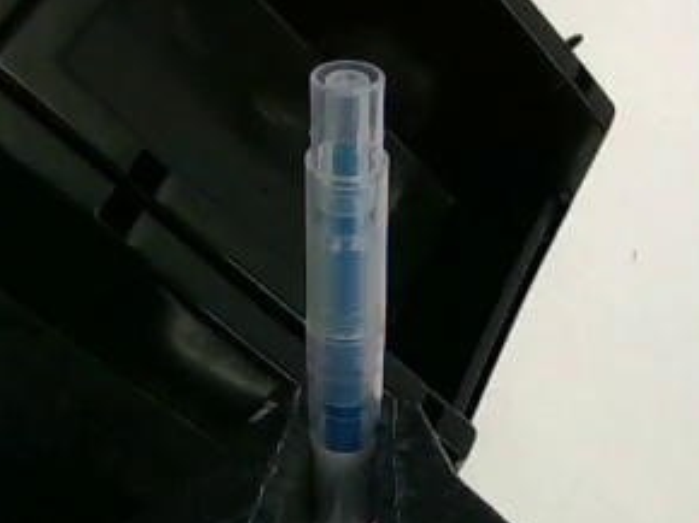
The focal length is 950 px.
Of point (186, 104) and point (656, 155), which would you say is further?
point (656, 155)

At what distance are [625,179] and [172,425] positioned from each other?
23.9 centimetres

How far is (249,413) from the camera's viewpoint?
246mm

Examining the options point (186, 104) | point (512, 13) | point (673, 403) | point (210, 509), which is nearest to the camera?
point (210, 509)

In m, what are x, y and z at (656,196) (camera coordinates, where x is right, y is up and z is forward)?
(0.140, 0.029, 0.427)

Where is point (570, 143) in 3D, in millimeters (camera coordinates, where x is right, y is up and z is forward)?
(68, 36, 291)

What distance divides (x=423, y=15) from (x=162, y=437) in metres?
0.14

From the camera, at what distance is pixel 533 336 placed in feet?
1.21

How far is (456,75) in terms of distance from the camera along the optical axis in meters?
0.29

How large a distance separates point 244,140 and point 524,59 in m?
0.09

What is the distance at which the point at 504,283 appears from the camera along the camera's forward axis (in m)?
0.30

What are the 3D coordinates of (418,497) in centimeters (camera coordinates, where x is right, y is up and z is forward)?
(0.7, -2.5, 9.8)

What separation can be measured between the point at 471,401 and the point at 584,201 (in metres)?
0.14

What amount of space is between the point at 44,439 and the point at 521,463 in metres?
0.18

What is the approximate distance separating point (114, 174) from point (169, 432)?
109mm

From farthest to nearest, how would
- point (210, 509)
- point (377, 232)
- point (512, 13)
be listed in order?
point (512, 13), point (377, 232), point (210, 509)

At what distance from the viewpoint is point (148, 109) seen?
0.28m

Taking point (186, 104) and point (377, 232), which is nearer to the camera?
point (377, 232)

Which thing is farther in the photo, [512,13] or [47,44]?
[512,13]

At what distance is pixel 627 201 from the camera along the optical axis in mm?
412

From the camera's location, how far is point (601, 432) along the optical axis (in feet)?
1.27

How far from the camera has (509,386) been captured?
14.07 inches

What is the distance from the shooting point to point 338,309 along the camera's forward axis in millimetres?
121
